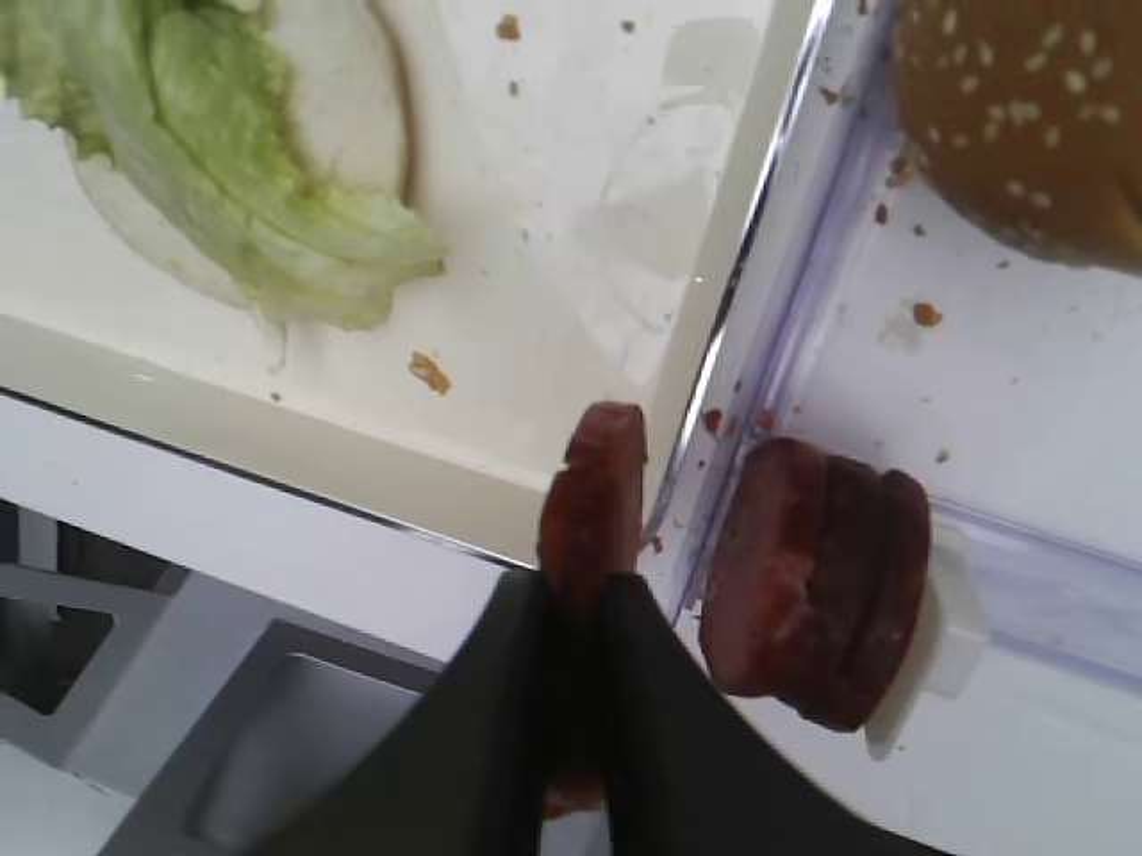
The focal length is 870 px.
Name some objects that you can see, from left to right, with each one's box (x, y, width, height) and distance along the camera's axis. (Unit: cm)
green lettuce leaf: [0, 0, 443, 330]; 19.0 cm
clear plastic tray: [691, 2, 451, 690]; 21.1 cm
sesame burger bun: [894, 0, 248, 273]; 11.8 cm

